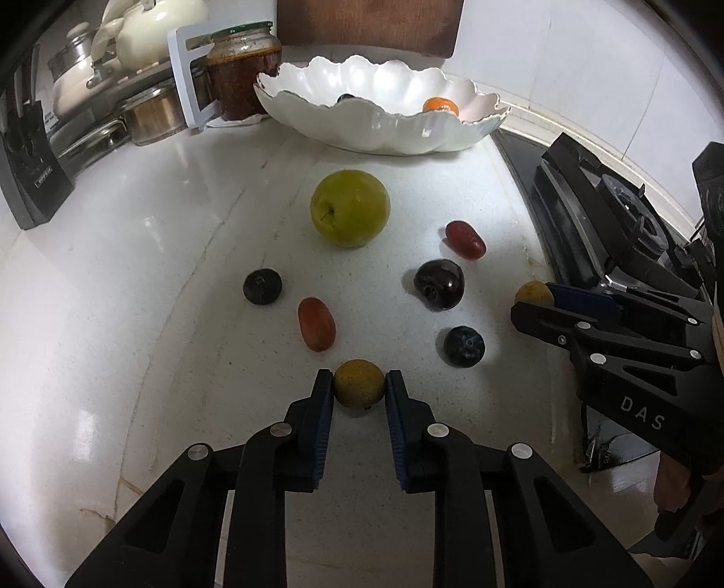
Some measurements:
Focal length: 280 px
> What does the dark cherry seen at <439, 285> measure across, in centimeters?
2.8 centimeters
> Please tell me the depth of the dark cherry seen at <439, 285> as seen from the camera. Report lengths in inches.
5.6 inches
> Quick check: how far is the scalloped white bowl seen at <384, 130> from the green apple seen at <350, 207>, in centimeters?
9.7 centimeters
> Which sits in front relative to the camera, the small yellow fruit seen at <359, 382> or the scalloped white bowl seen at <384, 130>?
The small yellow fruit
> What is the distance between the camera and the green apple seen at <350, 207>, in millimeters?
146 millimeters
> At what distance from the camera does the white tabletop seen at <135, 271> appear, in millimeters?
162 millimeters
